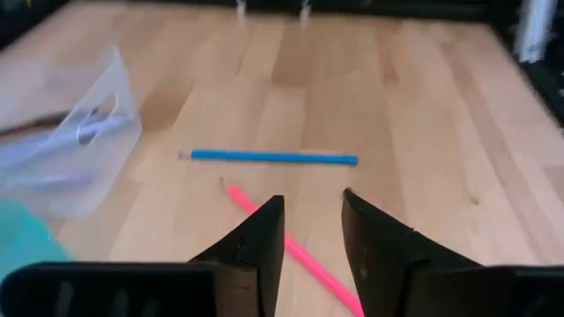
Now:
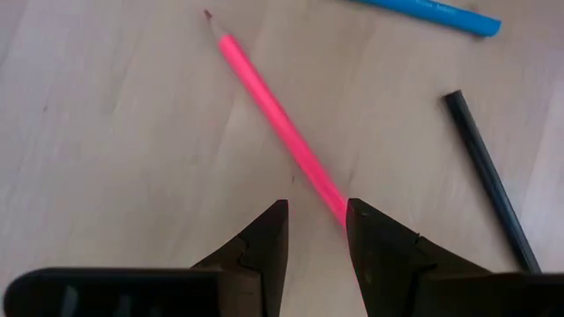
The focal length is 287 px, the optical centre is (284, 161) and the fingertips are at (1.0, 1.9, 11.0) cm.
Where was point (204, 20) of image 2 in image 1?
[220, 181]
